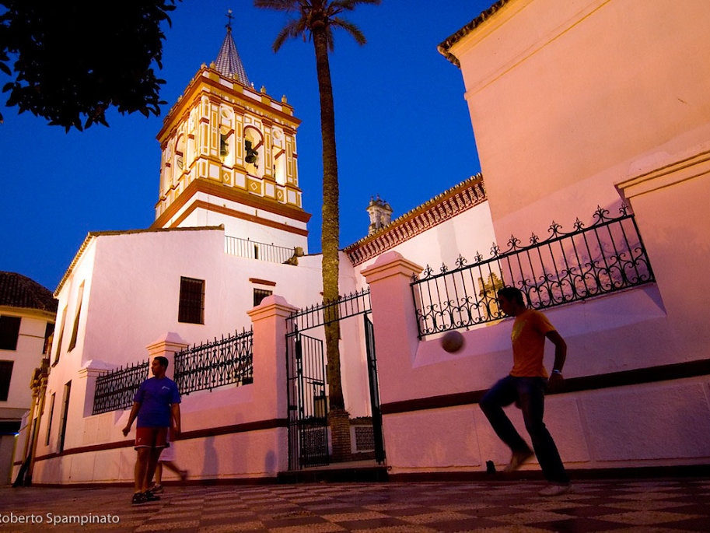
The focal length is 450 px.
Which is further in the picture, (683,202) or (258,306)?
(258,306)

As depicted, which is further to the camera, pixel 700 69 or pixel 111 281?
pixel 111 281

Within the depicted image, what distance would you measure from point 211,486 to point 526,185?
8273 millimetres

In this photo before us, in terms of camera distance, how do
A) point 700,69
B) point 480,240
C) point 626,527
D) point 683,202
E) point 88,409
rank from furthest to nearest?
1. point 480,240
2. point 88,409
3. point 700,69
4. point 683,202
5. point 626,527

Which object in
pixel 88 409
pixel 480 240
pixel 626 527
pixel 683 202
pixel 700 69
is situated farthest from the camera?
pixel 480 240

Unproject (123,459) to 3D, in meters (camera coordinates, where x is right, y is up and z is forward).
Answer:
(-5.05, -4.20, 9.74)

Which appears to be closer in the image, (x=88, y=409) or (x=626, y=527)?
(x=626, y=527)

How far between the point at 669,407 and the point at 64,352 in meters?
15.9

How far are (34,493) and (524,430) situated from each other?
1000 centimetres

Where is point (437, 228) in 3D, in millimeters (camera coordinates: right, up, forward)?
(2991, 1387, 16624)

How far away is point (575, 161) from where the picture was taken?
8.88 metres

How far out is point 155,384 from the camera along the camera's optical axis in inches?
217

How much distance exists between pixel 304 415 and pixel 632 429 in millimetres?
5078

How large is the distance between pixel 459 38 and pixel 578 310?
866cm

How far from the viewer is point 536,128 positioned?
9.61 m

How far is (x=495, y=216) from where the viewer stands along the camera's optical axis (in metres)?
10.0

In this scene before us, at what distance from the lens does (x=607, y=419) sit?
176 inches

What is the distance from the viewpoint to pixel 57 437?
1316 cm

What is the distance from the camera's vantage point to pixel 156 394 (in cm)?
546

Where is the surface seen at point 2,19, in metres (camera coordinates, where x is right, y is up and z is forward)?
(-2.77, 1.94, 3.49)

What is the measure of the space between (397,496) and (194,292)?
42.2 feet

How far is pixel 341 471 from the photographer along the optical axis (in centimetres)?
632

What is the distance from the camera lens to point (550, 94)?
9.53 metres
